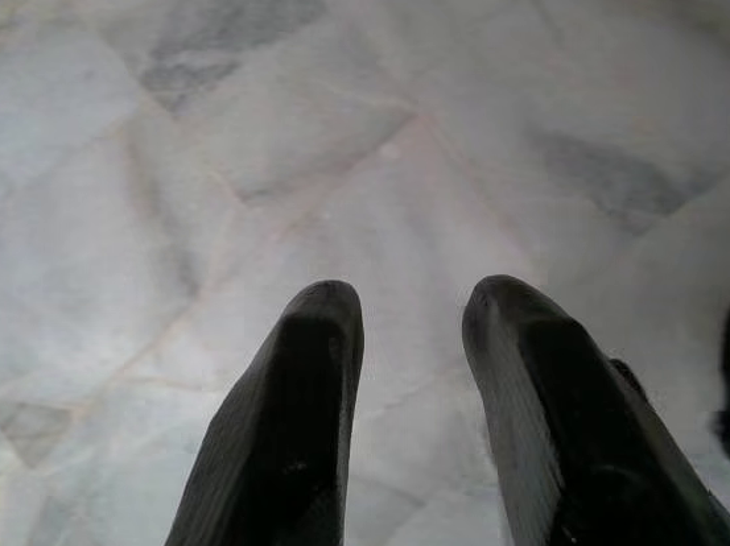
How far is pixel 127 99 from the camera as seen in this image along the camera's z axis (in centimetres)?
73.9

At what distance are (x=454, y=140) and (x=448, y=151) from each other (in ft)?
0.050

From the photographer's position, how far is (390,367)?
66.7 centimetres

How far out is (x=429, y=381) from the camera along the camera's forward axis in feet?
2.166

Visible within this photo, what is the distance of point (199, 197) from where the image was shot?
70.6 centimetres

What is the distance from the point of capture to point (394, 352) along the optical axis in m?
0.667

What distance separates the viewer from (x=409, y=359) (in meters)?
0.664

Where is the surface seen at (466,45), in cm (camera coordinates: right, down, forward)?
(12.7, -28.6, 66.5)

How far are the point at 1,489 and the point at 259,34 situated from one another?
713 millimetres

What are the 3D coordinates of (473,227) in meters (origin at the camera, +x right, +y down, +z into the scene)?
(0.132, -0.056, 0.655)

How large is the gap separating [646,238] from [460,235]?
0.222 m

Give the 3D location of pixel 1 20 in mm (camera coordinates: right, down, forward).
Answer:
(-546, -381, 809)

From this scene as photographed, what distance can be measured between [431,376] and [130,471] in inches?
16.57

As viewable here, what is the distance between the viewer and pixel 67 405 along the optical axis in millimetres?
736

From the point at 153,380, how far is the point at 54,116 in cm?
40.7

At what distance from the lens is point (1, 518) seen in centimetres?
75.4

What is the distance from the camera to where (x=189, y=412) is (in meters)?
0.706

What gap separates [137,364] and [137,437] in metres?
0.096
